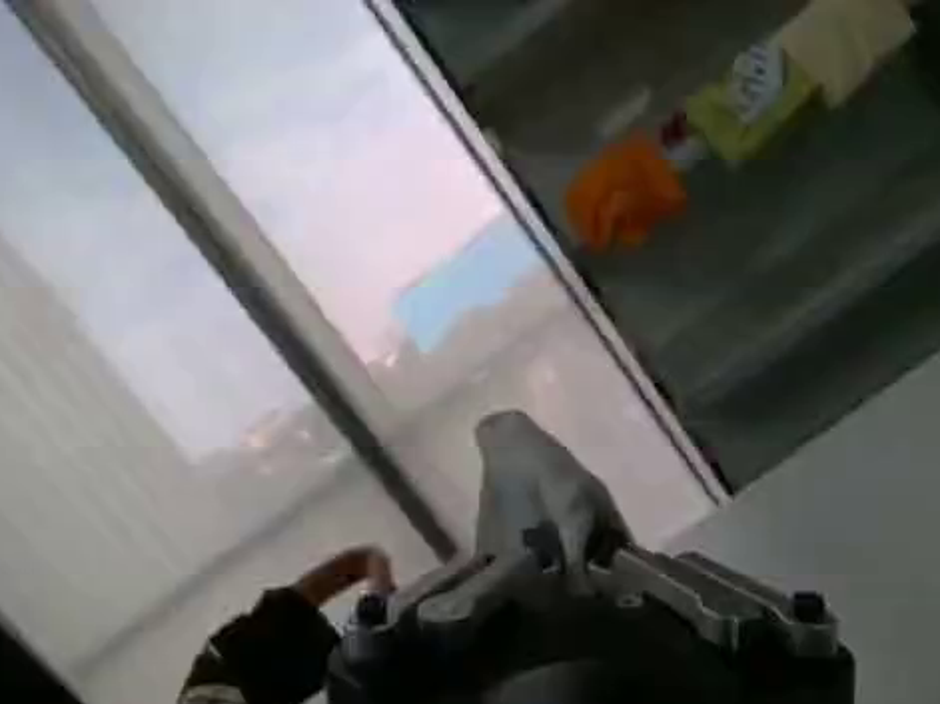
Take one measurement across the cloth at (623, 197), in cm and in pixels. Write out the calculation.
Actual size ≈ 15.2 cm
Opposite edges: (595, 160), (650, 231)
Size in pixels = √((650 - 595)² + (231 - 160)²) = 90 px
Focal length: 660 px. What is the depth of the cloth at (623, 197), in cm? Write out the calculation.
Distance from the camera = focal length · actual size / size in pixels = 660 · 15.2 / 90 = 111.5 cm
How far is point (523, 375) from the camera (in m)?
1.762
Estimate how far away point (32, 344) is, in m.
1.757
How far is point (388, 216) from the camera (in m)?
1.700
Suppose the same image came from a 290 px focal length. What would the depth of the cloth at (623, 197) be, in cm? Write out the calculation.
Distance from the camera = focal length · actual size / size in pixels = 290 · 15.2 / 90 = 49.0 cm
